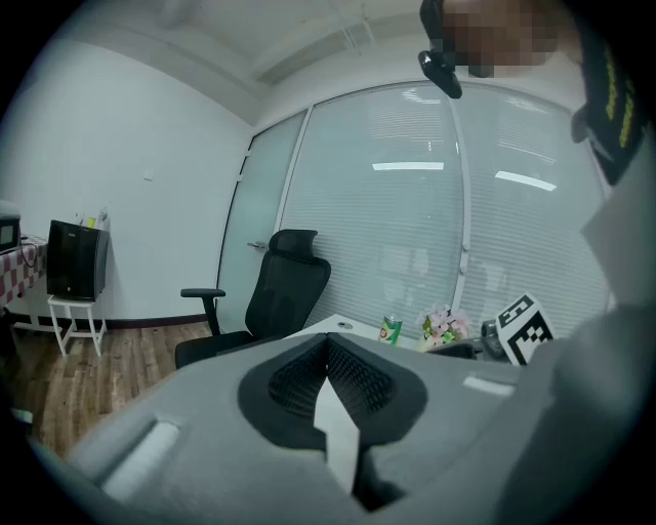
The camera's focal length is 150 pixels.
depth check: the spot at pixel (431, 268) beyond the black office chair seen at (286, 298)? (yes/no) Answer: no
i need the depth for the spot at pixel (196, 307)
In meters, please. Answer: about 1.410 m
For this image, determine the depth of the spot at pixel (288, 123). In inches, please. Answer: about 46.7 in
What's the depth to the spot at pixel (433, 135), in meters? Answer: about 0.605 m
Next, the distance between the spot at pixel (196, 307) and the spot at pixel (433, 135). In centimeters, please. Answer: about 251.5 cm
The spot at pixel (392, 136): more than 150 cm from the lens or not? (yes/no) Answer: no
